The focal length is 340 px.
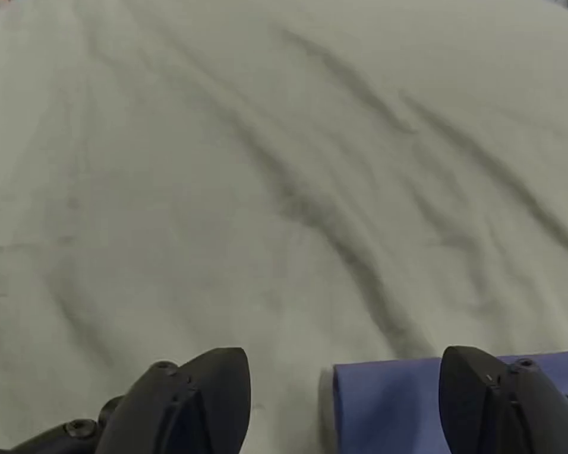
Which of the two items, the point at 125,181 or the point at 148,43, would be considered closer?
the point at 125,181

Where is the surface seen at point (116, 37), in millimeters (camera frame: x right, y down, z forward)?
(-171, -178, 272)

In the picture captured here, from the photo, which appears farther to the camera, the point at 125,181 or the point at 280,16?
the point at 280,16

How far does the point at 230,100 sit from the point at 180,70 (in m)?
0.06

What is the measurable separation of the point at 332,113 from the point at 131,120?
138 mm

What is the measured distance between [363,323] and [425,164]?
0.11 m

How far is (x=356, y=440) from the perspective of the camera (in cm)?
10.3

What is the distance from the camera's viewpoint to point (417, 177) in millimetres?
191

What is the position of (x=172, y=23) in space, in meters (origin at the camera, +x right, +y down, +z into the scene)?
(-0.117, -0.195, 0.283)

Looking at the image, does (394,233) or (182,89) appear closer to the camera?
(394,233)

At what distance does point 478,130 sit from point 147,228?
9.19 inches

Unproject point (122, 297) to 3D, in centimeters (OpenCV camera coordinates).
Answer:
(-7.9, 3.4, 15.1)

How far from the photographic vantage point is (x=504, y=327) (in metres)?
0.14

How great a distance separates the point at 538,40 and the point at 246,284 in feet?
1.69

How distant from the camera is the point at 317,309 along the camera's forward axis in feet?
0.49

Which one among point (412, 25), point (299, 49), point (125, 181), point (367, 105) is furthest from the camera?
point (412, 25)

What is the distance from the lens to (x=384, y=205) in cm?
18.0

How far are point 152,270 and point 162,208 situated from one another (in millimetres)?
36

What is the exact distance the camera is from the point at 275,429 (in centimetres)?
12.4

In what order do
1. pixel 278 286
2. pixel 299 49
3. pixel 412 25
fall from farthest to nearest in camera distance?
pixel 412 25, pixel 299 49, pixel 278 286

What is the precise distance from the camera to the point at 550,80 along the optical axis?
27.4cm

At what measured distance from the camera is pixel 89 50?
0.857ft

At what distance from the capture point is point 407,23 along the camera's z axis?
304 millimetres
